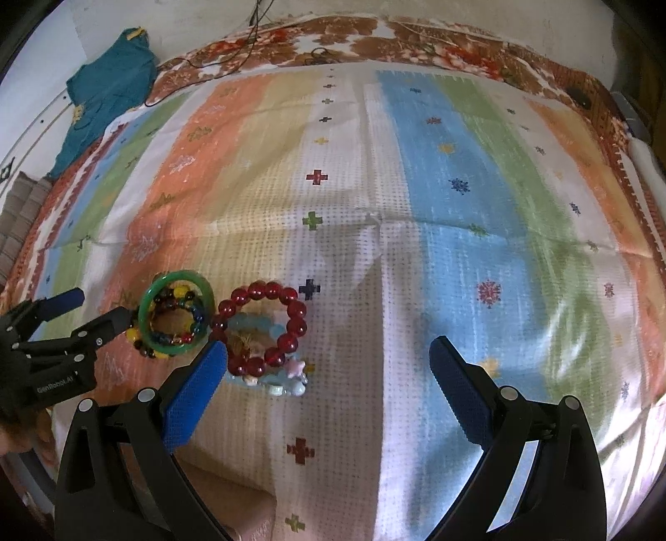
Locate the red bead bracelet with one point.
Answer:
(261, 325)

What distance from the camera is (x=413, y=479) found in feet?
0.39

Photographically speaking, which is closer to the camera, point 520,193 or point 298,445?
point 298,445

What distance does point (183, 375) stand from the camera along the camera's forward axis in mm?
78

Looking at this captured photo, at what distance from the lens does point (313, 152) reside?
0.820ft

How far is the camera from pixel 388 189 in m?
0.22

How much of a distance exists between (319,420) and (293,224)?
0.493 ft

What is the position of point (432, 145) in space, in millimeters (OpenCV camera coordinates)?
(114, -144, 249)

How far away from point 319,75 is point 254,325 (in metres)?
0.44

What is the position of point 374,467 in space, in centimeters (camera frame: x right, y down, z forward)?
(2.5, 11.8, 12.0)

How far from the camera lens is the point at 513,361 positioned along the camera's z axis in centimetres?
14.8

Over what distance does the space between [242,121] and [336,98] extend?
0.14 meters

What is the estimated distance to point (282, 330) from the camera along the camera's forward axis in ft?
0.56

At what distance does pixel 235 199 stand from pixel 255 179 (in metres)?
0.03

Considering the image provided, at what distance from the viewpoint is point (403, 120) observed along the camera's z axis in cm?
27.4

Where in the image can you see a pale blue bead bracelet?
(274, 383)

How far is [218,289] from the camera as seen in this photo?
0.633 feet

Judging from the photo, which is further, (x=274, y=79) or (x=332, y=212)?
(x=274, y=79)
